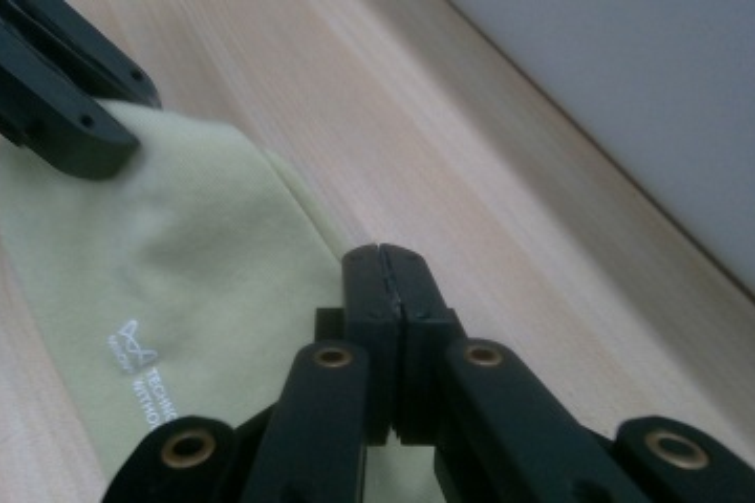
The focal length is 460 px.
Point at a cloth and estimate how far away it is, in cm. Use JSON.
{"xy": [175, 256], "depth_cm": 11.5}
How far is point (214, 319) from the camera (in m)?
0.111
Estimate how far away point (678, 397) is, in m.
0.122
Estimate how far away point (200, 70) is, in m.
0.189
